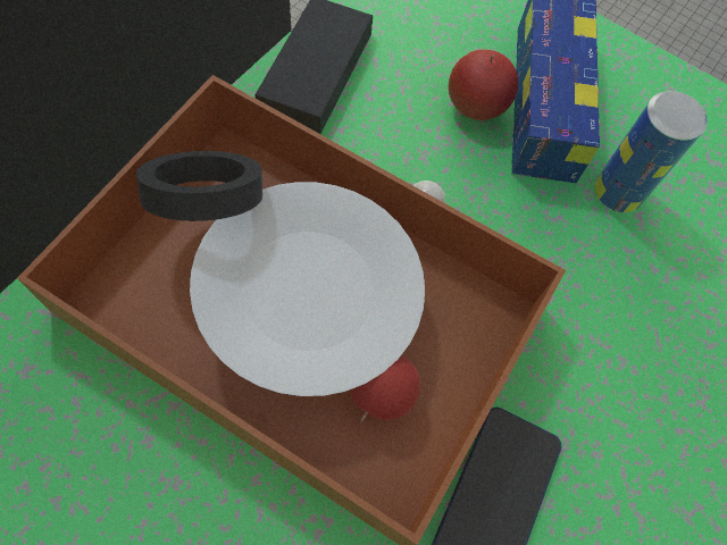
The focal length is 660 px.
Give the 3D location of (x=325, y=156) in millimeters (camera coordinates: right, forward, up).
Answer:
(-37, 635, 112)

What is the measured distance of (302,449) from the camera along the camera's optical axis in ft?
1.86

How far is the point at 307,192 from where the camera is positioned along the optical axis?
0.60 meters

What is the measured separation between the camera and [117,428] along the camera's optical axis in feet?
1.86

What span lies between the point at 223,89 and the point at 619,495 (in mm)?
519

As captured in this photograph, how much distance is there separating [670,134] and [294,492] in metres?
0.44

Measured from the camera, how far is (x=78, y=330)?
60.3 cm

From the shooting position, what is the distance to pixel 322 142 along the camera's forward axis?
619 millimetres

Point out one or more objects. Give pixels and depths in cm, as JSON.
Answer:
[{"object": "can", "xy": [650, 150], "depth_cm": 59.7}, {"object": "box", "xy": [316, 63], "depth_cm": 71.2}]

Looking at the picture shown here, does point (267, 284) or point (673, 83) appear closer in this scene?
point (267, 284)

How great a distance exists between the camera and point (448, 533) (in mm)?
541

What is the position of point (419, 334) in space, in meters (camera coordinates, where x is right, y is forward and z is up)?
(0.052, 0.618, -0.058)

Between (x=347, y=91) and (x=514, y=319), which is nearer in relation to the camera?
(x=514, y=319)

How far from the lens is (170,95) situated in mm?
1066

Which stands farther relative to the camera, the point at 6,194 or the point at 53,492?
the point at 6,194

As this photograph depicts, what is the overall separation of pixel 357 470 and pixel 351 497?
7.8 cm

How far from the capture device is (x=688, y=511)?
0.57 meters

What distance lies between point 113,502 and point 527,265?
406 millimetres
